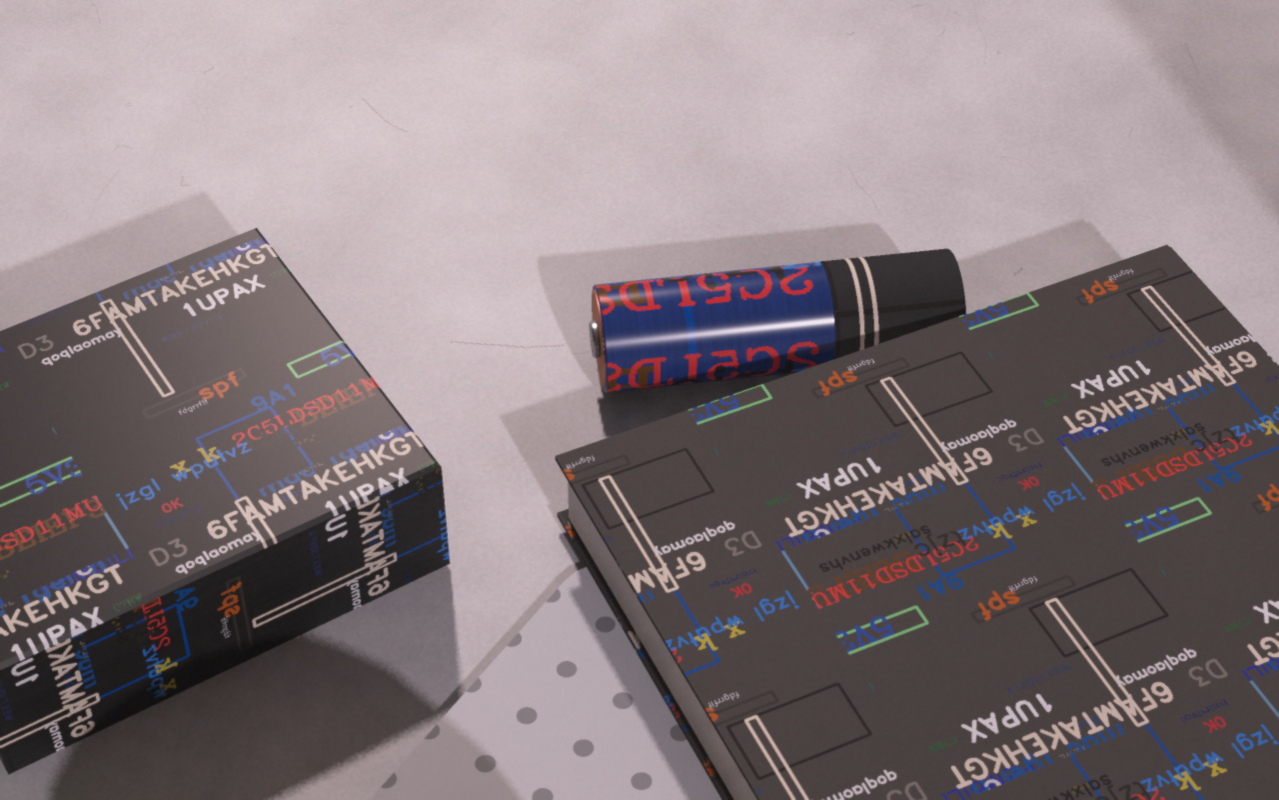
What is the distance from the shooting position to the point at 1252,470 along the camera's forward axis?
41.6 centimetres

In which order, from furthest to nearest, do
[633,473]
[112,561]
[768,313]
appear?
[768,313] → [633,473] → [112,561]

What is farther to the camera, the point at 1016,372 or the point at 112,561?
the point at 1016,372

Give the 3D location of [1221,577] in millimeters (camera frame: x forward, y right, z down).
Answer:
(400, 99, 30)

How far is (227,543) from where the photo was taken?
392 millimetres

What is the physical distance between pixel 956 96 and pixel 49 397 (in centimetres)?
21.2

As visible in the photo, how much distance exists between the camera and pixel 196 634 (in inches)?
15.63

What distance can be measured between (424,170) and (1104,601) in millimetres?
181

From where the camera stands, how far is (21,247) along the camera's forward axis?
0.482 m

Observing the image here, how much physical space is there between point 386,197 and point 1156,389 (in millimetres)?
166

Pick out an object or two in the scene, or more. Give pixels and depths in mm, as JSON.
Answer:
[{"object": "battery", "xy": [765, 317], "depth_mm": 443}]

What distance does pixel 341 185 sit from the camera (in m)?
0.495

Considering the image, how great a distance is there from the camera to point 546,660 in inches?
16.06

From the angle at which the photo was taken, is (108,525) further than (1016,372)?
No

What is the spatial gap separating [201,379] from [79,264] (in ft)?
0.245

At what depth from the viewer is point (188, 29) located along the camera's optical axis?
0.531 meters

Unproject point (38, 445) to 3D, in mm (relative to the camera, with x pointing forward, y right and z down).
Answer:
(407, -104, 8)

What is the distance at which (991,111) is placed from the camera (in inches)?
20.19
